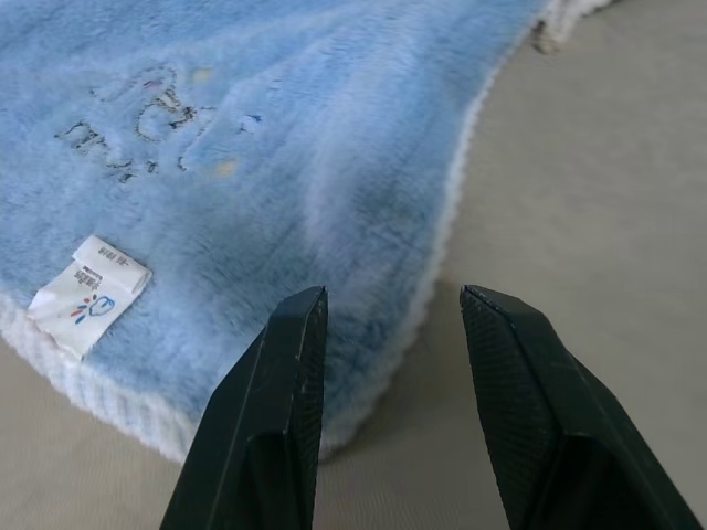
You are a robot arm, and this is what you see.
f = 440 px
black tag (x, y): Not visible
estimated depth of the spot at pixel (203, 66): 15.3 cm
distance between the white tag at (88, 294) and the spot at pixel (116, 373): 2.3 cm
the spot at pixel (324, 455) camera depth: 9.1 cm
